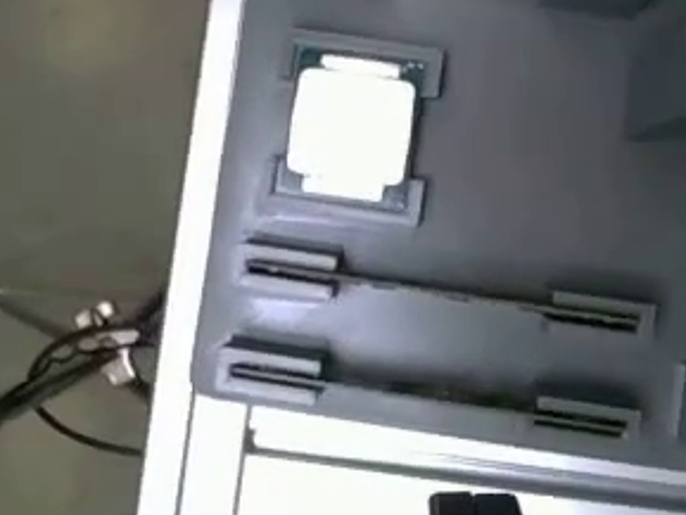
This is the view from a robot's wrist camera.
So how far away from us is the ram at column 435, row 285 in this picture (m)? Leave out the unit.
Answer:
0.340
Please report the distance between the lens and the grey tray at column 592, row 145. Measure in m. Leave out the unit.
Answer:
0.333
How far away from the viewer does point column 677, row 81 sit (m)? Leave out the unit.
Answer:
0.251
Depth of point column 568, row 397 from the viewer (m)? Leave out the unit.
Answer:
0.337
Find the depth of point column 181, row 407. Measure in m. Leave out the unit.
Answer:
0.359
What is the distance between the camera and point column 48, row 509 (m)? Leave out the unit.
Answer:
1.261
